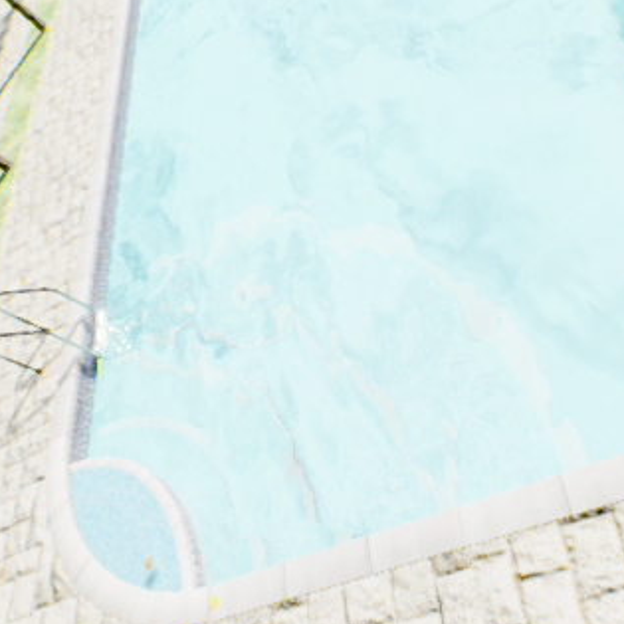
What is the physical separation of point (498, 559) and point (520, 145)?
6.35 metres

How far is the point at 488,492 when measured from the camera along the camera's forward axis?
6.52m

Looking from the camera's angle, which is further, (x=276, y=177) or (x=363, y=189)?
(x=276, y=177)

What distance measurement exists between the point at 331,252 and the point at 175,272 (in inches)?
129

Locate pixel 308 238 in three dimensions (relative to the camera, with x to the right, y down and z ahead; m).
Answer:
(0.01, -1.23, 10.78)

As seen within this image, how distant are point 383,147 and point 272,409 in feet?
17.6

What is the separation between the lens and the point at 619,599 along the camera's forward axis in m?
3.89

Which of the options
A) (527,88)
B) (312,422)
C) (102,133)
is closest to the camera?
(312,422)

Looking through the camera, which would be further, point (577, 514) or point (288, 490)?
point (288, 490)

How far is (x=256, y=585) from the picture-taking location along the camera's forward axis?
5.60 meters

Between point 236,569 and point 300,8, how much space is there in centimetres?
1313

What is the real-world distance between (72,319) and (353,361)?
4.17m

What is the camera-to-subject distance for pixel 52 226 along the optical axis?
440 inches

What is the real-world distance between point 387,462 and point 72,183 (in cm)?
773

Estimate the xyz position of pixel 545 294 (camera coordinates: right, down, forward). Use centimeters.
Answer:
(290, -22, 746)

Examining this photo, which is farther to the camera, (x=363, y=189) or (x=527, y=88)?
(x=363, y=189)

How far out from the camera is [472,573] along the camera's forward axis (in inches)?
179

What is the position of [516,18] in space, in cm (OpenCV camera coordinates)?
(348, -494, 1035)

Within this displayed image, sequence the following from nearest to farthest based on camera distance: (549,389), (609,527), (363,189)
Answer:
(609,527), (549,389), (363,189)

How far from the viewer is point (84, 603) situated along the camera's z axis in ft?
22.4

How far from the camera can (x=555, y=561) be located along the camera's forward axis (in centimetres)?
423

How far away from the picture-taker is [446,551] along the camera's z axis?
4.70 metres

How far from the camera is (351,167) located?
434 inches
